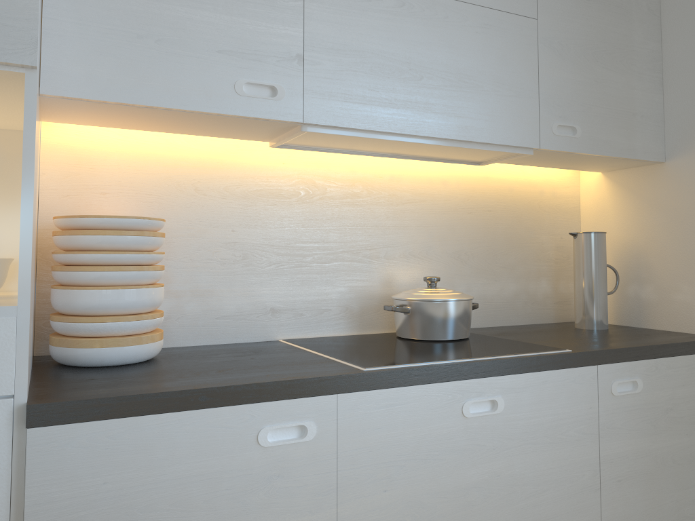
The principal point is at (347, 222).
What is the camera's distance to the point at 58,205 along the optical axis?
5.31 feet

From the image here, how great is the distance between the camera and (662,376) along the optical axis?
1.79m

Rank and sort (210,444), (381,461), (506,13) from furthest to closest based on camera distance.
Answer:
(506,13)
(381,461)
(210,444)

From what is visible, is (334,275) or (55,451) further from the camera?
(334,275)

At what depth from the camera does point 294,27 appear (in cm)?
153

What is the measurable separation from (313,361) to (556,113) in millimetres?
1113

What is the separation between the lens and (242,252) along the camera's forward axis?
1.84 metres

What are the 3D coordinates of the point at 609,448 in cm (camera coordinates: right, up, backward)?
(73, -63, -167)

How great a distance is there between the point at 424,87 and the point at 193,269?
2.80ft

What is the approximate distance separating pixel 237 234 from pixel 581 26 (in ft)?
4.34

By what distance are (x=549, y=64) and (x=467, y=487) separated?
1.29 m

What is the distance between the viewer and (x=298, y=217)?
76.0 inches

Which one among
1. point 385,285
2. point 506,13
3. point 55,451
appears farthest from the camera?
point 385,285

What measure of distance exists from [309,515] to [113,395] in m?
0.48

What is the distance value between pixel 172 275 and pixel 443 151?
905 millimetres

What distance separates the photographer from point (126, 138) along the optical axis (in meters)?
1.71

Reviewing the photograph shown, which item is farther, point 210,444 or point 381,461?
point 381,461

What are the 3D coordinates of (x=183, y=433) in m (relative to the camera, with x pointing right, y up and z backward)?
(-0.32, -0.41, -1.16)

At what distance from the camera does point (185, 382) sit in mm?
1232

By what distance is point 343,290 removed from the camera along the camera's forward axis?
199cm

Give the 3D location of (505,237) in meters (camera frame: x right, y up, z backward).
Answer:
(0.61, -0.06, -2.31)

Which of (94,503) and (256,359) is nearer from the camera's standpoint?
(94,503)

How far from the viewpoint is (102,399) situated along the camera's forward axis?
1100 millimetres
